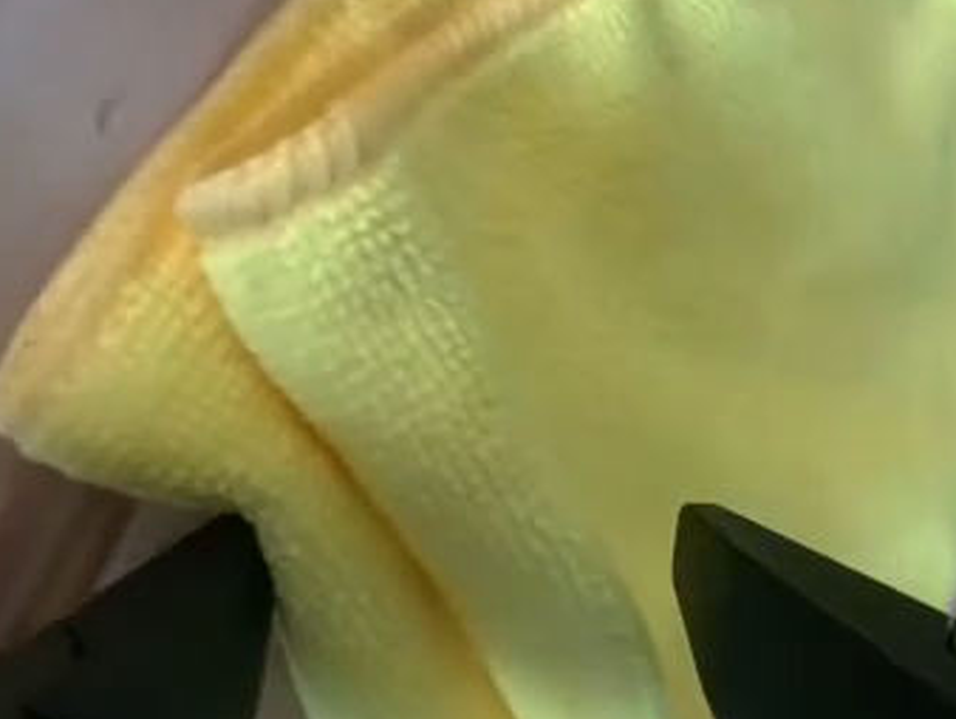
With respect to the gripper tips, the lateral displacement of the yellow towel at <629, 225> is 2 cm right.
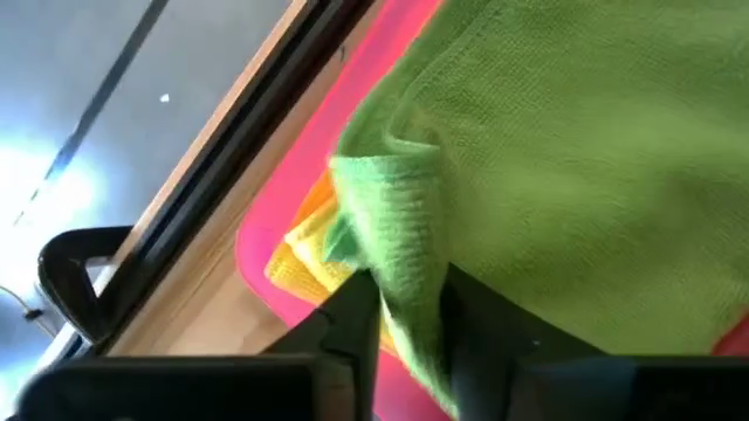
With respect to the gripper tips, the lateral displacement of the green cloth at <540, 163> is 5 cm right.
